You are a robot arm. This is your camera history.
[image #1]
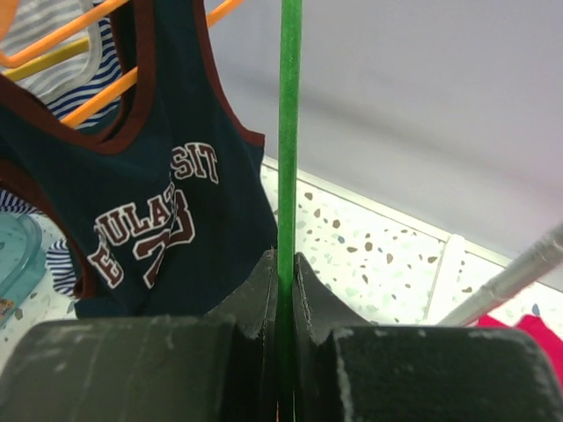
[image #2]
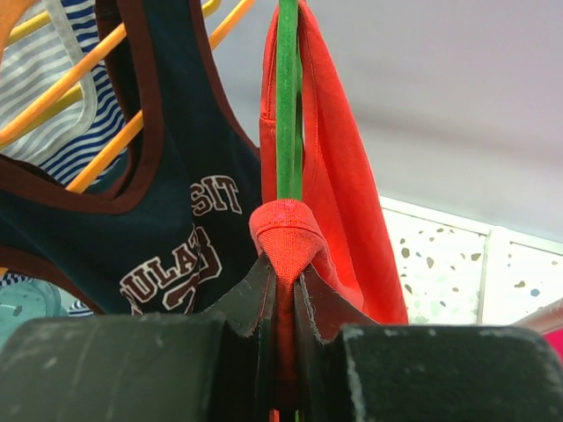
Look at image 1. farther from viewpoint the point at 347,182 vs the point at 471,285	point at 347,182
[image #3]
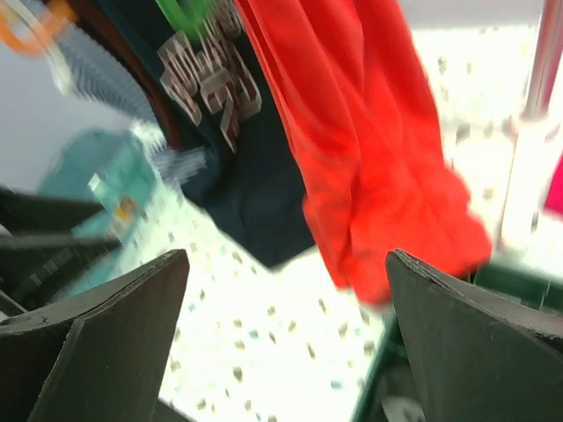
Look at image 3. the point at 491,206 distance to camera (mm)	442
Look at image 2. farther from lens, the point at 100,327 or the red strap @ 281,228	red strap @ 281,228
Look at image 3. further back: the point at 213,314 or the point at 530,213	point at 213,314
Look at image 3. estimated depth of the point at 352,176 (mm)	370
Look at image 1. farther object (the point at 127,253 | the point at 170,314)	point at 170,314
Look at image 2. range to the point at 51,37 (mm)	285
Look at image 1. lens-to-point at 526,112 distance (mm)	408
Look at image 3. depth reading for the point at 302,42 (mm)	290
